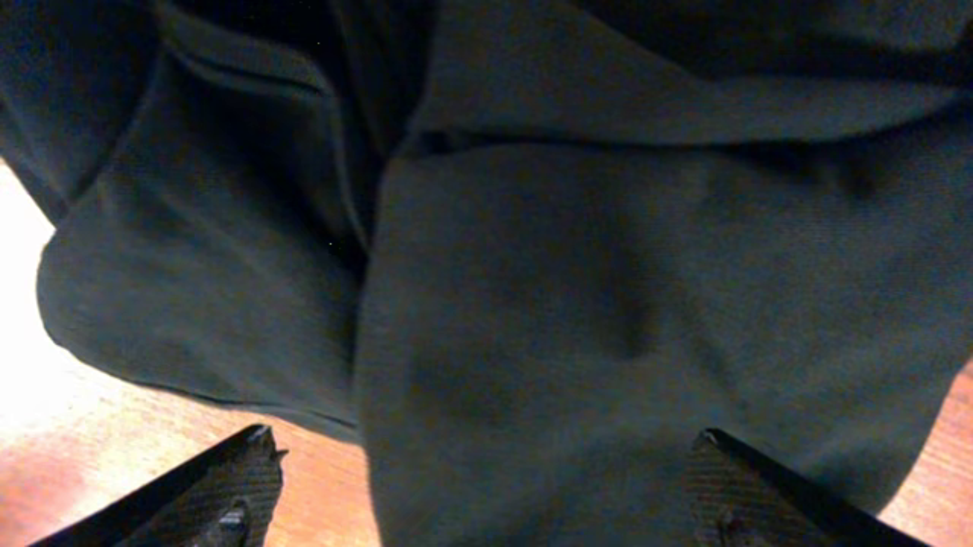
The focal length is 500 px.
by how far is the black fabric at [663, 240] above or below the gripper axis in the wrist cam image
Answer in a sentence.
Offset is 1.8 centimeters up.

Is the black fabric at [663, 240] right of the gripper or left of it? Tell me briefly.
From what I can see, right.

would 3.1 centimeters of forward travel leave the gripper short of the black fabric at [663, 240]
yep

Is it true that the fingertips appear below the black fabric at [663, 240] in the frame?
Yep.

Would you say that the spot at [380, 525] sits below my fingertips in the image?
Yep.

